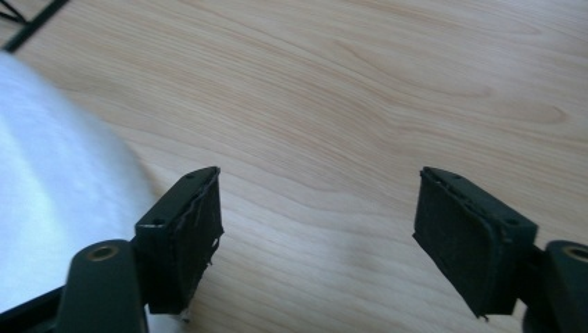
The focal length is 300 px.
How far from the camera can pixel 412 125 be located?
0.552ft

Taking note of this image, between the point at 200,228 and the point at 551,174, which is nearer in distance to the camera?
the point at 200,228

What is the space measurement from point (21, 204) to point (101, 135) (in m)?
0.048

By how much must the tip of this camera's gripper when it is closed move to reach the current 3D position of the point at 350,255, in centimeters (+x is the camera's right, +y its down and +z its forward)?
(1.8, 3.5, 2.8)

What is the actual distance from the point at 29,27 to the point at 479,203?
26.6 centimetres

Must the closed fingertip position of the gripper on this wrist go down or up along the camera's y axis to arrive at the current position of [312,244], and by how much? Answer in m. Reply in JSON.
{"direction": "down", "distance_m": 0.031}

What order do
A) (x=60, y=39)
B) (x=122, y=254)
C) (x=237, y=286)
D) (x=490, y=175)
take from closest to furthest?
(x=122, y=254) < (x=237, y=286) < (x=490, y=175) < (x=60, y=39)

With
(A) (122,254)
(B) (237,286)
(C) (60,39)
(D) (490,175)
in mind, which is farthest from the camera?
(C) (60,39)

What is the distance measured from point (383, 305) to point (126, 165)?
142 mm

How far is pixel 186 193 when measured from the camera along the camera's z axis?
80 millimetres

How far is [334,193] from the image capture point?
15.2 centimetres

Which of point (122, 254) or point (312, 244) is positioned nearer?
point (122, 254)

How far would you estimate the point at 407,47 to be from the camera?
0.190m

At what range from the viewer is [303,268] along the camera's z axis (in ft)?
0.454

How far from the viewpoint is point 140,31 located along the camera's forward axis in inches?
7.68

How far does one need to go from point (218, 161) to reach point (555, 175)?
177 millimetres

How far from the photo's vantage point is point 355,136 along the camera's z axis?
0.542ft

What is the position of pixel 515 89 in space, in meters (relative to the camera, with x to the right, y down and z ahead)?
(0.132, -0.046, 0.178)

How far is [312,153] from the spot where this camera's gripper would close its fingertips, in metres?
0.051

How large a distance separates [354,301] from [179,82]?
152mm

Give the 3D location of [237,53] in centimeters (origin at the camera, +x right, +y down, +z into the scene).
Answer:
(-3.5, -7.1, 18.8)

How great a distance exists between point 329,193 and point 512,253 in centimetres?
9.3

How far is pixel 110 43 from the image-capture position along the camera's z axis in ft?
0.627

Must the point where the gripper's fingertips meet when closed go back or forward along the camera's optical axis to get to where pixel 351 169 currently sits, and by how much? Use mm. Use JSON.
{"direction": "forward", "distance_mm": 45}

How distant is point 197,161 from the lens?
159 millimetres

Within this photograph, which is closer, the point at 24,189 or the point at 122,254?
the point at 122,254

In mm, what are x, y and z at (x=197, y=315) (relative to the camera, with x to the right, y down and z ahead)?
(-42, 65, 130)
